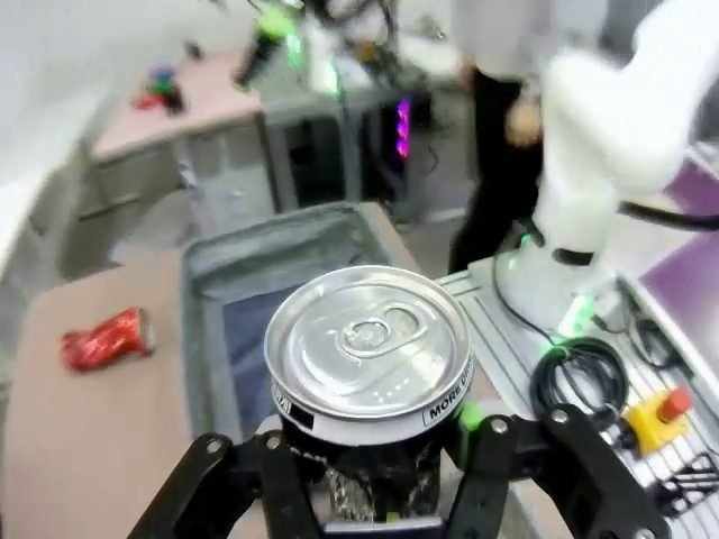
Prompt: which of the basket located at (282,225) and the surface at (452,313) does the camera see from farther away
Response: Farther: the basket located at (282,225)

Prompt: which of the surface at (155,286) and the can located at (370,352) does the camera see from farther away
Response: Farther: the surface at (155,286)

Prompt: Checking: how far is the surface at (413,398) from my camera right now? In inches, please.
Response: 3.8 in from the camera.

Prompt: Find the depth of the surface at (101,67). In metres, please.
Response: Roughly 1.975 m from the viewpoint.

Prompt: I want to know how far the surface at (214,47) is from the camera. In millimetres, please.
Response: 2267 mm or so.

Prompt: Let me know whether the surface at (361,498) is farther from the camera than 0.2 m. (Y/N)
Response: N.

